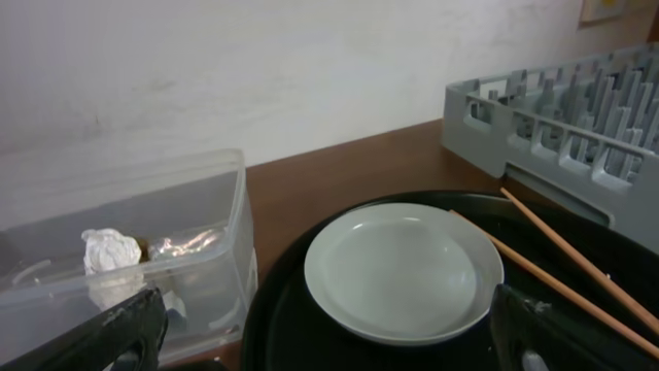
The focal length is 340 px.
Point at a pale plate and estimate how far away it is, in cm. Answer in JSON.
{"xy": [403, 269], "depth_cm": 34.4}
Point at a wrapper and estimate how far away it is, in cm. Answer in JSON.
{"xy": [111, 250], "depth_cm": 35.6}
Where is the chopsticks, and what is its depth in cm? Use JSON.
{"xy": [570, 253], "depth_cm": 31.1}
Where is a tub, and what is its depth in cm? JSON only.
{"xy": [206, 206], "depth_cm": 42.2}
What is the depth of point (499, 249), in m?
0.35
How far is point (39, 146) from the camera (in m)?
0.51
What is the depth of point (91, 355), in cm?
6.7
